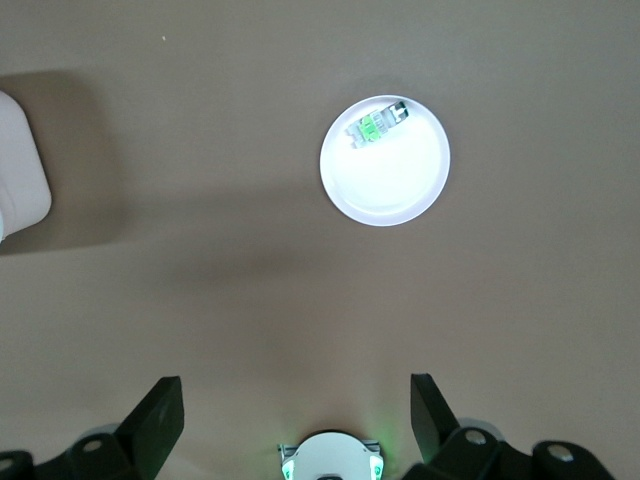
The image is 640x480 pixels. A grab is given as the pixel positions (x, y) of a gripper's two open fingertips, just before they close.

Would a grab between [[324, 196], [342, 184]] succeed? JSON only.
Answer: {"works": true}

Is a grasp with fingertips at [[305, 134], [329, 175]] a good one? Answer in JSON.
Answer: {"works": false, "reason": "finger_hits_object"}

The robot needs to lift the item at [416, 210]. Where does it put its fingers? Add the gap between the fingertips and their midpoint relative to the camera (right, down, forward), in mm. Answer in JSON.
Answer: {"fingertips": [[368, 149], [380, 89]], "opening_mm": 82, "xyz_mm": [73, -170, 541]}

